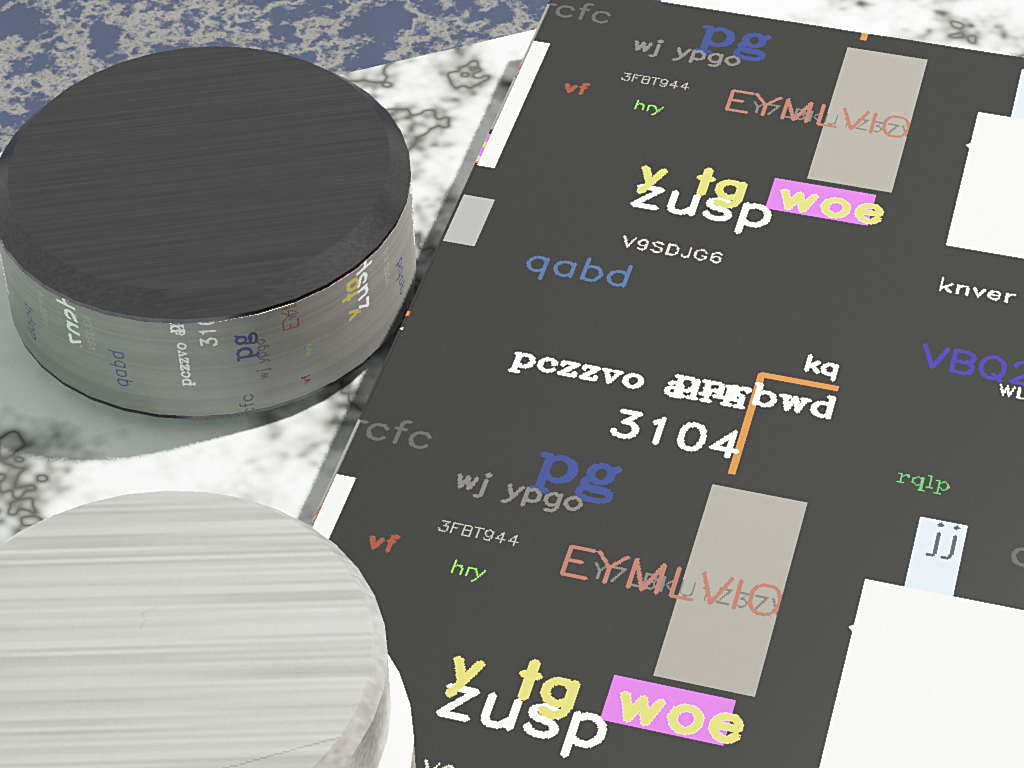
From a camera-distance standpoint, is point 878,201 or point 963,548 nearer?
point 963,548

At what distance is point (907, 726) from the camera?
43.2 centimetres

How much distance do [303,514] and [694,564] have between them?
82 mm

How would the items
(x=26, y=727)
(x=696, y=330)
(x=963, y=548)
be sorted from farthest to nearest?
1. (x=696, y=330)
2. (x=963, y=548)
3. (x=26, y=727)

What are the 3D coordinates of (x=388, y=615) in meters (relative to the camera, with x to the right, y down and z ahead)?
(-0.022, 0.041, 0.451)

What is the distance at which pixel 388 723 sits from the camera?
0.348 meters

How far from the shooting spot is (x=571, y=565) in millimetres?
458

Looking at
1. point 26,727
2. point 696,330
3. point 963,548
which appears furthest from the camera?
point 696,330

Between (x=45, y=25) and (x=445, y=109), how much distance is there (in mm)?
1640

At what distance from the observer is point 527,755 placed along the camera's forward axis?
42.8 cm

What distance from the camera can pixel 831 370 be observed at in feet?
1.619

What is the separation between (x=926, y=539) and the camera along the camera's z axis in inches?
18.18

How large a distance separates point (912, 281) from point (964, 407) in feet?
0.119

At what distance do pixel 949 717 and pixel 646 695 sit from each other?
51 millimetres

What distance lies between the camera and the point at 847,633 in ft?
1.464

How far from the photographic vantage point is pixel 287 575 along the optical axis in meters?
0.352

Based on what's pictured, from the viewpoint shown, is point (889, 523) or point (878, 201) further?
point (878, 201)

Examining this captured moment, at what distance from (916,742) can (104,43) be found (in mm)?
1795

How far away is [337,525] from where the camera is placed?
0.466 meters

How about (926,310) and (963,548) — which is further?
(926,310)

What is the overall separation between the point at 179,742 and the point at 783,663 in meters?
0.142

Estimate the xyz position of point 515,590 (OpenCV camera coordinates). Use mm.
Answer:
(1, 37, 454)

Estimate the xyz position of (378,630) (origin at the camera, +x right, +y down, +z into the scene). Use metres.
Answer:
(-0.018, 0.033, 0.346)
